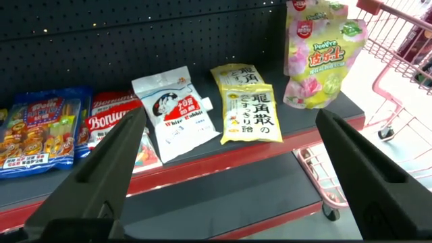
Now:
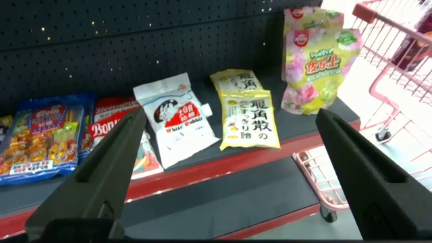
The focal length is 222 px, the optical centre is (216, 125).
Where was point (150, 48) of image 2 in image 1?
[149, 41]
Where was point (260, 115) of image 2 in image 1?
[261, 108]
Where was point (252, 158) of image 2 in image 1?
[254, 153]
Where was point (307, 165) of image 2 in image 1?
[309, 162]
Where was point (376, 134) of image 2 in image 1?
[379, 132]
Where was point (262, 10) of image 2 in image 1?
[264, 3]
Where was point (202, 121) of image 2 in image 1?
[202, 114]
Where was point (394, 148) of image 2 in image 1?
[397, 146]
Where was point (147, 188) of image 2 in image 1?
[146, 183]
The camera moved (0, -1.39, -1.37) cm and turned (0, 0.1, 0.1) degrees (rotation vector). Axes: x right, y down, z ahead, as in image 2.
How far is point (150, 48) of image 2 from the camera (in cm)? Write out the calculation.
In image 1: (149, 41)
Lens distortion: small
Without the rotation = (149, 41) rotated by (0, -0.1, -0.1) degrees = (148, 41)
Parallax in y = 41 - 48 = -7 px, too small to triangulate
Depth ≈ 56.2 cm
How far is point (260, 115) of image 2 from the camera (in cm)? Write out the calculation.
In image 1: (261, 108)
Lens distortion: small
Without the rotation = (261, 108) rotated by (0, -0.1, -0.1) degrees = (261, 108)
Parallax in y = 108 - 115 = -7 px, too small to triangulate
Depth ≈ 53.7 cm
